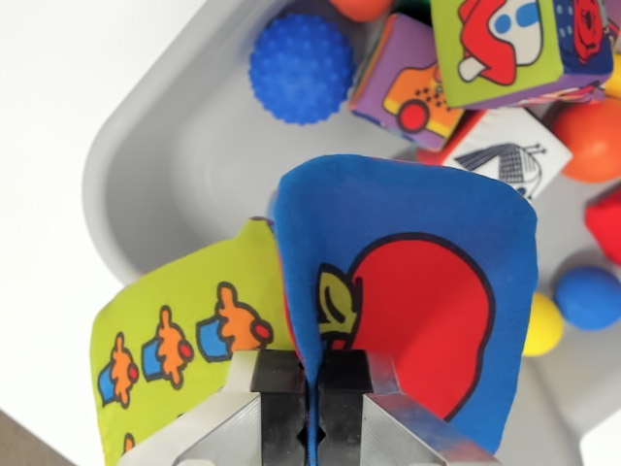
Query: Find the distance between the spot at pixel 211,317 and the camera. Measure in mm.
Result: Around 127 mm
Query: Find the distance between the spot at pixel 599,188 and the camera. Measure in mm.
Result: Around 469 mm
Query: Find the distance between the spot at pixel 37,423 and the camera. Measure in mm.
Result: Around 570 mm
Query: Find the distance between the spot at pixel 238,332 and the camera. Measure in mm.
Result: Around 121 mm
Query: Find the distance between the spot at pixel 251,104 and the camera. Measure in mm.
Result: Around 449 mm
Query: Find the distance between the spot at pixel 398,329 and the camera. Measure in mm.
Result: Around 127 mm
